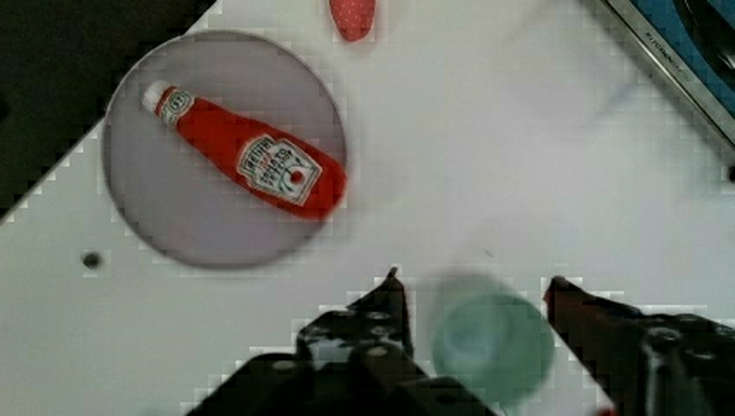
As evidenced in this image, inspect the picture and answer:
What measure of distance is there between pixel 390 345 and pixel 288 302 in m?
0.47

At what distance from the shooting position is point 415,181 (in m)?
0.57

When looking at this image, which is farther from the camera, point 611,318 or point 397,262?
point 397,262

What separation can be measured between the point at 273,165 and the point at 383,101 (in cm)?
14.3

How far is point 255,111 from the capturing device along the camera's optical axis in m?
0.53

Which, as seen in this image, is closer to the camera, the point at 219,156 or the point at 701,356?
the point at 701,356

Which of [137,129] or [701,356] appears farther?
[137,129]

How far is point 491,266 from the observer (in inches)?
22.43

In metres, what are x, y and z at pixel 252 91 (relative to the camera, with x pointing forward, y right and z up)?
(0.530, -0.122, 0.109)

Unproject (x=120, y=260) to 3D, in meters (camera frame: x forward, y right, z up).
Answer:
(0.544, -0.257, -0.059)

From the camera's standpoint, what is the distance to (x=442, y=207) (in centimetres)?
56.9

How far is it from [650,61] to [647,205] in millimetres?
149

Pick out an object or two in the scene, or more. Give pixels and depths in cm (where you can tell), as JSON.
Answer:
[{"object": "green cup", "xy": [493, 345], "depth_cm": 56.5}, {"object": "oven", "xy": [685, 59]}]

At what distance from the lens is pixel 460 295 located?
568 millimetres

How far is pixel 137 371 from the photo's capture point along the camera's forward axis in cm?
55.8

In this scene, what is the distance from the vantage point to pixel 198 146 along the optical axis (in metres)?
0.51

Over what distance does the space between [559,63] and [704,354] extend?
0.51 metres

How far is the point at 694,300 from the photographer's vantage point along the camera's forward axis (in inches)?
22.63
